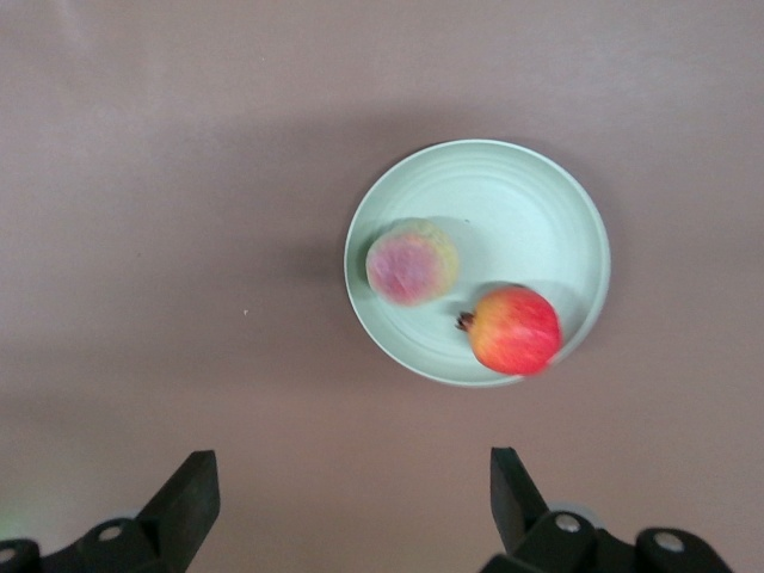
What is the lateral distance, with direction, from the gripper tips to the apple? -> Right 11.7 cm
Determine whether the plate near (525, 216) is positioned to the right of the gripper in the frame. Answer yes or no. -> Yes
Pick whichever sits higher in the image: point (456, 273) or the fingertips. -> Point (456, 273)
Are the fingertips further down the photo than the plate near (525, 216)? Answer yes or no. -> Yes
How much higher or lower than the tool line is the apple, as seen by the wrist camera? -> Up 0.3 cm
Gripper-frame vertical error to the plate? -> Up 9.4 cm
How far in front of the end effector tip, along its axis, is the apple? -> 20.4 cm
